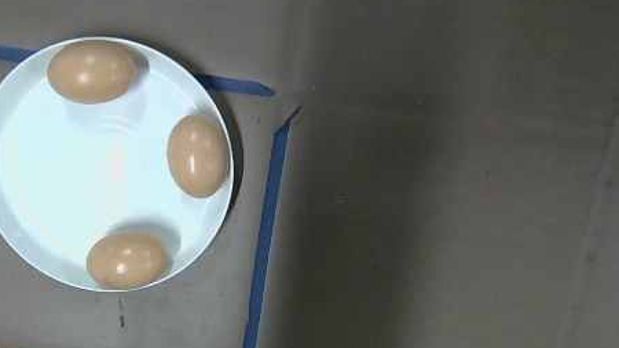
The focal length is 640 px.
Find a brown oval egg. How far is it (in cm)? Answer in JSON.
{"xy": [90, 72], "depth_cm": 41.9}
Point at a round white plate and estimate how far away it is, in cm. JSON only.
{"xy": [72, 172], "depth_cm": 46.6}
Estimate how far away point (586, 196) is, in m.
0.462
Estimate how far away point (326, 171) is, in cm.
46.5
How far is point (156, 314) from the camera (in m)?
0.494
